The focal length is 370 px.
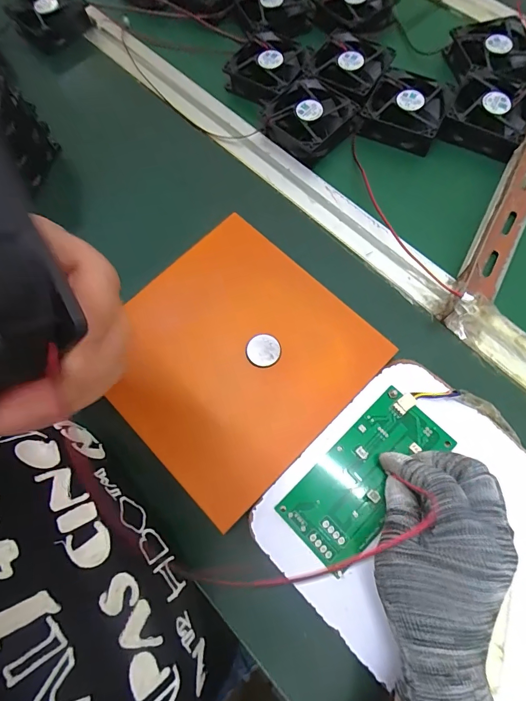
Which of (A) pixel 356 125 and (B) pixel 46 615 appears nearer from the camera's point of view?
(B) pixel 46 615

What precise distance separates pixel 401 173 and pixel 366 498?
13.93 inches

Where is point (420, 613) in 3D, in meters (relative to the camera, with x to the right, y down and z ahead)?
(0.088, 0.147, 0.209)

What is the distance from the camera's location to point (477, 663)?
0.674 feet

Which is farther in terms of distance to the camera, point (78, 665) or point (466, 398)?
point (466, 398)

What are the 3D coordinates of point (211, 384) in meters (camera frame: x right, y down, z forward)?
(-0.044, 0.029, 0.317)

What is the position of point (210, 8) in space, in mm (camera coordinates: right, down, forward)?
(-67, -438, 479)

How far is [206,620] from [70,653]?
0.103m

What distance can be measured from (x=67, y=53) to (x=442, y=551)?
67.1cm

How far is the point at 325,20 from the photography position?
0.466m

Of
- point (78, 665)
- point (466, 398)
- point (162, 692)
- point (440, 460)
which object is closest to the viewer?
point (78, 665)

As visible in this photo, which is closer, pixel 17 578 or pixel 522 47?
pixel 17 578

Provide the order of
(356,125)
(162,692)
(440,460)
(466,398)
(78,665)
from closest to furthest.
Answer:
(78,665) → (162,692) → (440,460) → (466,398) → (356,125)

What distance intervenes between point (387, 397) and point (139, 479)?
218mm

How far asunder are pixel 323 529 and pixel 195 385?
5.90 inches

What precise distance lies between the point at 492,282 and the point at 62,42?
1.933 ft

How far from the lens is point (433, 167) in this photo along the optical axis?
42.1 cm

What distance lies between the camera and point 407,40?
0.456 metres

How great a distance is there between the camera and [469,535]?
208mm

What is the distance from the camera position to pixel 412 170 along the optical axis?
0.422 metres

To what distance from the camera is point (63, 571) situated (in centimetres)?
20.6

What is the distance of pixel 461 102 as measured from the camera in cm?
38.9

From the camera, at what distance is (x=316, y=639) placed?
30.1 cm
